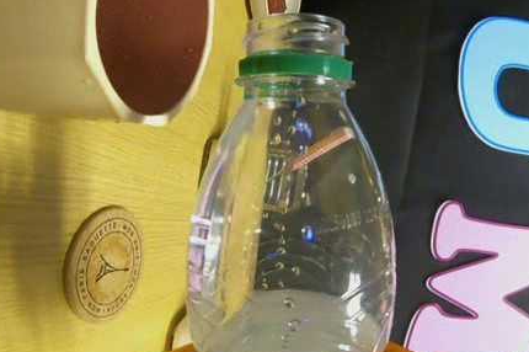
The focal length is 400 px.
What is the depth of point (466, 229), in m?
0.644
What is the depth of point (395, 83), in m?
0.673
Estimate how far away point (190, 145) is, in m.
0.395
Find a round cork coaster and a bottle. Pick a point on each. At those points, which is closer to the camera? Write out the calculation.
Round cork coaster: pixel (103, 260), depth ~ 26.1 cm
Bottle: pixel (289, 235), depth ~ 9.3 cm
Comparison: 9.3 < 26.1
Closer: bottle
